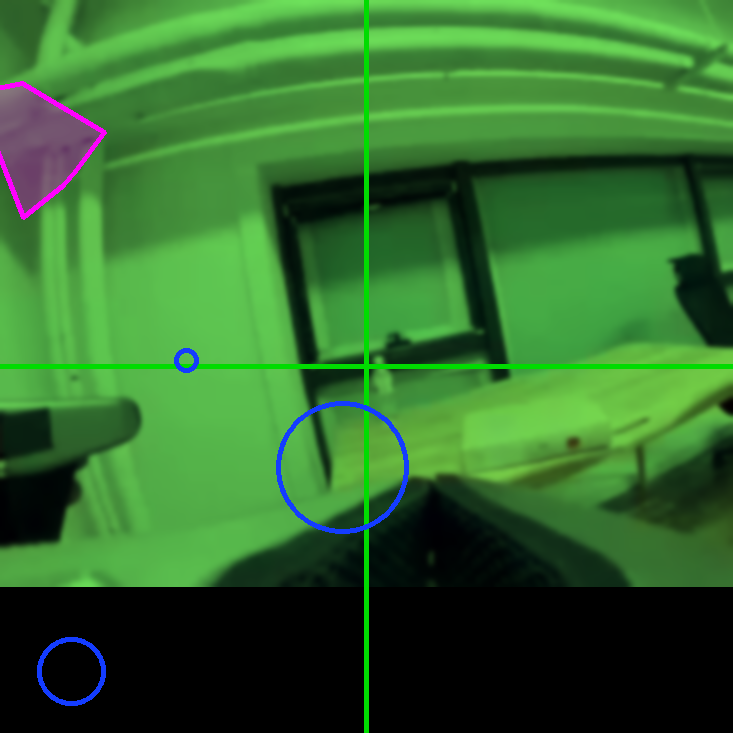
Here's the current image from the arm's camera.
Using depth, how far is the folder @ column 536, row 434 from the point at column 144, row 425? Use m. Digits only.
1.46
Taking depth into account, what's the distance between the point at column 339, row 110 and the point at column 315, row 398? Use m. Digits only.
1.30
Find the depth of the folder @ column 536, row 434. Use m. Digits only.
0.68
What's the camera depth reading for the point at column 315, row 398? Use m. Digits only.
1.73
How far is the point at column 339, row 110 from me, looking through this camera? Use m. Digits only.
1.50
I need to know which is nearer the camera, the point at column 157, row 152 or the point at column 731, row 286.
point at column 157, row 152
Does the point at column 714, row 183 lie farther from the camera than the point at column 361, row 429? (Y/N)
Y
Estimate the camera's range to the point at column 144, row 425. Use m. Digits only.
1.38
